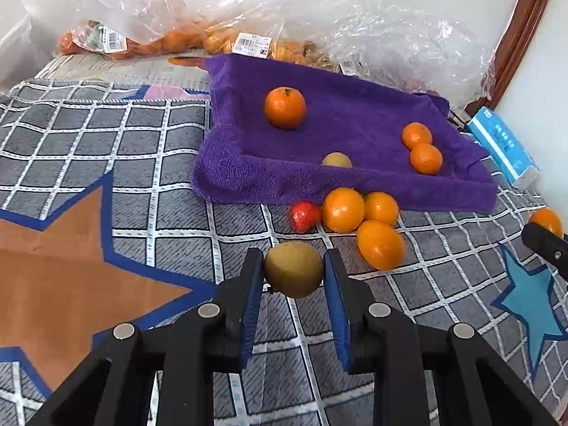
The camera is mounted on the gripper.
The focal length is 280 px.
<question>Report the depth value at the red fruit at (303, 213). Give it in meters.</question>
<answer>0.193 meters</answer>
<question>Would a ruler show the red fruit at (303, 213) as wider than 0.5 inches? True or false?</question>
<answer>True</answer>
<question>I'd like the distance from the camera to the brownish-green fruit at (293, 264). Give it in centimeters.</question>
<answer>10.8 centimeters</answer>
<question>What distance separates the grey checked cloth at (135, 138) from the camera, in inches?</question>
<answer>8.6 inches</answer>
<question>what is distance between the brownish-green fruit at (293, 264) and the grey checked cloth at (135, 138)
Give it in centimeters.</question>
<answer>19.1 centimeters</answer>
